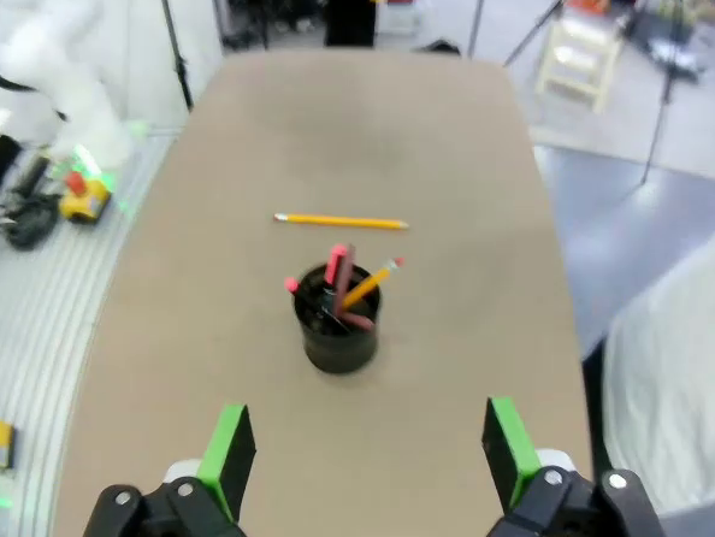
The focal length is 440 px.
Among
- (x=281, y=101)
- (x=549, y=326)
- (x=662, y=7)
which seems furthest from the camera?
(x=662, y=7)

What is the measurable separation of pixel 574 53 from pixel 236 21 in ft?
8.024

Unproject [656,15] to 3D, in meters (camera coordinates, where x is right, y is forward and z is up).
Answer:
(2.663, 2.779, 2.330)

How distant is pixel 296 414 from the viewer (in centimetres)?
43.8

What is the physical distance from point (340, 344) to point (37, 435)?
1.789 ft

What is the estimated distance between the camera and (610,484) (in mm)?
83

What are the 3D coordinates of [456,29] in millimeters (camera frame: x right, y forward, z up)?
(719, 2828, 1764)

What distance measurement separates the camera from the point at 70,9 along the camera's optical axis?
568 millimetres

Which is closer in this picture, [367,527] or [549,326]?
[367,527]

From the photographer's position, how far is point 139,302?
1.678ft

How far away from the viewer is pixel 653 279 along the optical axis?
1.655 metres

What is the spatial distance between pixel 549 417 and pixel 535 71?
278.6cm

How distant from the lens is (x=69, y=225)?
0.759m

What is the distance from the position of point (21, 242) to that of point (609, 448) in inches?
43.96

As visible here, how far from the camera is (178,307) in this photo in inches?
19.98

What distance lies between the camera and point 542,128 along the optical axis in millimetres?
2211

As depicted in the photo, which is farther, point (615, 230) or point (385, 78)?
point (615, 230)
